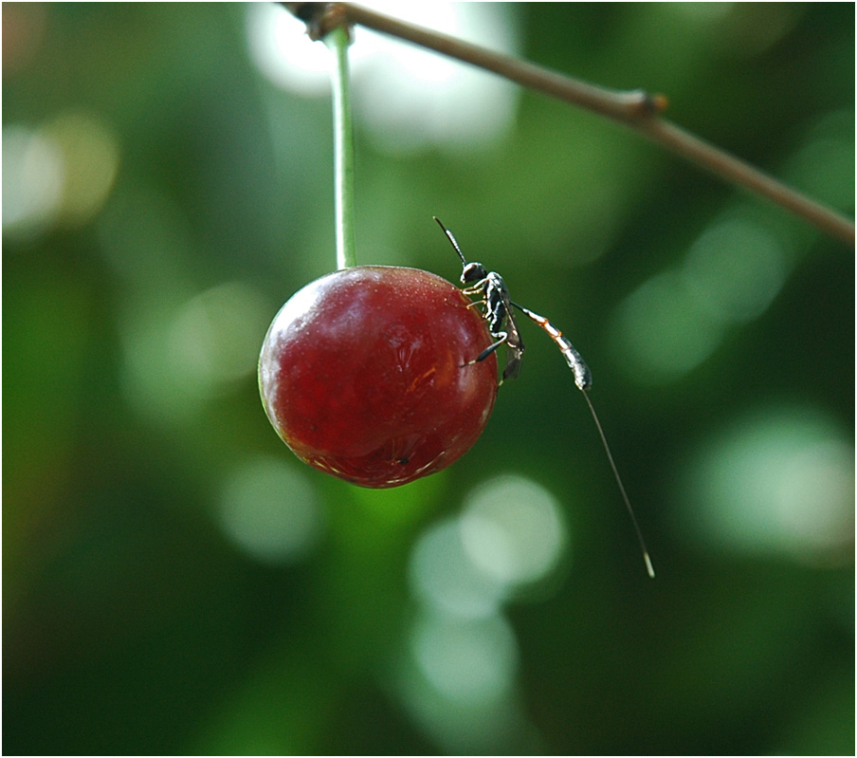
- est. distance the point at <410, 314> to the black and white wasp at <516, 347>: 1.3 cm
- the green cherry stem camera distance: 8.7 cm
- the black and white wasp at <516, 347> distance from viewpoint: 9.3 cm
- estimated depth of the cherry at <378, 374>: 8.2 cm
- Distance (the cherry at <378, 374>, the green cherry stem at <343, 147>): 1.6 cm
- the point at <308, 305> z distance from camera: 8.3 cm
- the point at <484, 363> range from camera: 8.7 cm
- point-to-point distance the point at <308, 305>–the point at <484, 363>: 1.3 cm
